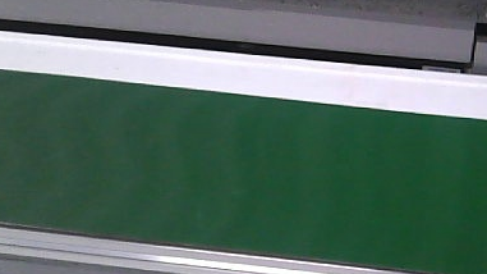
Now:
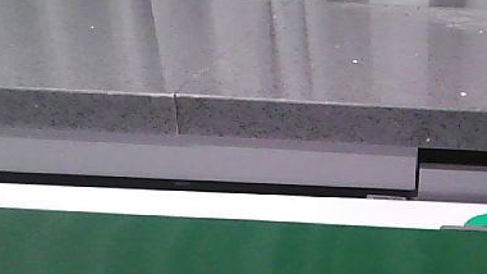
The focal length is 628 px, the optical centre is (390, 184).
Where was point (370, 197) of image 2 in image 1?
[425, 69]
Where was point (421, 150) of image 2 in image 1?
[479, 25]
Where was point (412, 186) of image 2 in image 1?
[467, 59]
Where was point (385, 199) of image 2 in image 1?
[440, 71]
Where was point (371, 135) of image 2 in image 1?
[430, 7]
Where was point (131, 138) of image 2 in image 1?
[196, 1]
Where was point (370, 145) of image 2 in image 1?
[428, 17]
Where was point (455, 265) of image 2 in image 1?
out of view
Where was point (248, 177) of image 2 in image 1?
[308, 43]
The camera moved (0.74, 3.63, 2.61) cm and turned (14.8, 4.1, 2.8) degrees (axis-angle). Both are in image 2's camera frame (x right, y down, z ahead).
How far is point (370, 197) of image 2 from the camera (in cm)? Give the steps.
Match in image 1: (425, 69)
Lens distortion: small
With the camera's turn undone = (425, 69) rotated by (-14.8, -4.1, -2.8) degrees = (378, 232)
Shift in y = 232 - 197 = 35 px
Pixels from centre = 232 - 184 = 48 px
Depth = (focal length × move down - pixels from centre × move ahead) / shift = (628 × 3.63 - 48 × 2.61) / 35 = (2279.64 - 125.28) / 35 = 2154.36 / 35 = 61.6 cm
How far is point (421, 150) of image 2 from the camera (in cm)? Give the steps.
Match in image 1: (479, 25)
Lens distortion: small
With the camera's turn undone = (479, 25) rotated by (-14.8, -4.1, -2.8) degrees = (428, 188)
Shift in y = 188 - 150 = 38 px
Pixels from centre = 188 - 184 = 4 px
Depth = (focal length × move down - pixels from centre × move ahead) / shift = (628 × 3.63 - 4 × 2.61) / 38 = (2279.64 - 10.44) / 38 = 2269.2 / 38 = 59.7 cm
